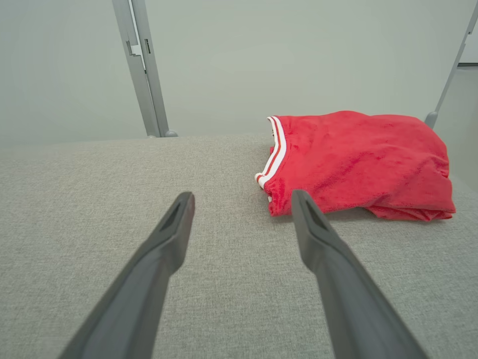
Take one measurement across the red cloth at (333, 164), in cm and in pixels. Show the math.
Real size ≈ 18.8 cm
Opposite edges: (267, 162), (448, 168)
Size in pixels = √((448 − 267)² + (168 − 162)²) = 181 px
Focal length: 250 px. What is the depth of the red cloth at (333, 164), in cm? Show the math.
Depth = focal length × real size / size in pixels = 250 × 18.8 / 181 = 26.0 cm
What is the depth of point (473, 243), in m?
0.224
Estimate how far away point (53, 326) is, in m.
0.178
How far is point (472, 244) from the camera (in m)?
0.224
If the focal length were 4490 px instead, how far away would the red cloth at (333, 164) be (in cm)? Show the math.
Depth = focal length × real size / size in pixels = 4490 × 18.8 / 181 = 466.4 cm
